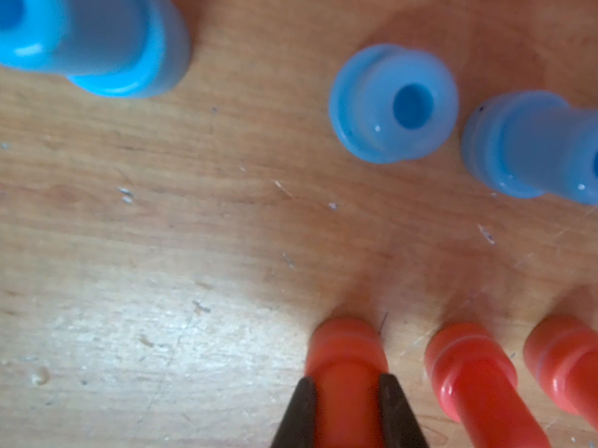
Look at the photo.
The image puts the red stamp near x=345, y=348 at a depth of 95 mm.
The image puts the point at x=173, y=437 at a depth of 127 mm.
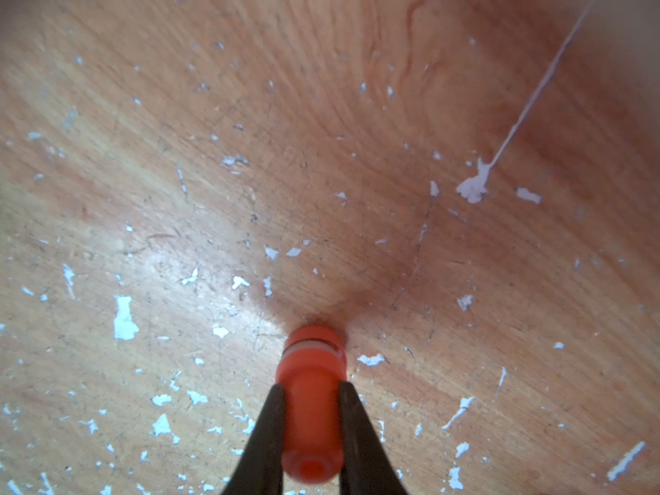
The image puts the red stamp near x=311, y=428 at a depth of 78 mm.
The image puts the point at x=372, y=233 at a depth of 103 mm.
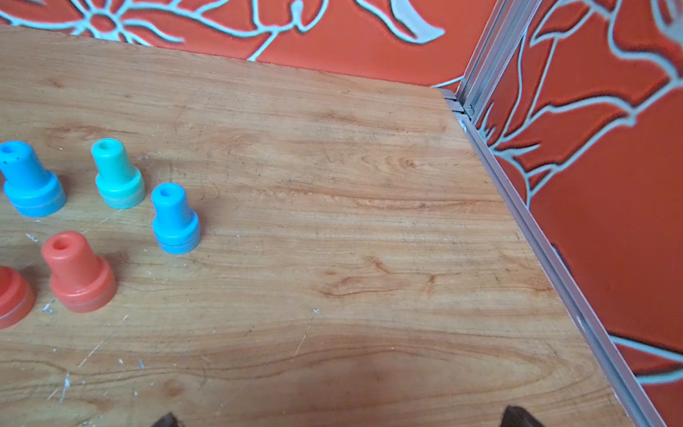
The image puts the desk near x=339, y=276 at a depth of 226 mm.
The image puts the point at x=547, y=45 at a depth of 398 mm.
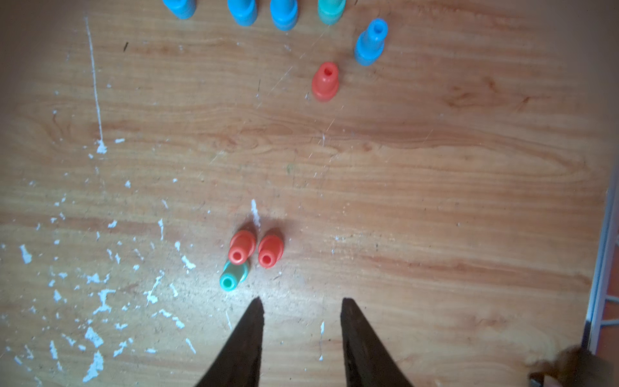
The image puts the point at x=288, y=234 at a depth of 236 mm.
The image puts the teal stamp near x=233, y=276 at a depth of 203 mm.
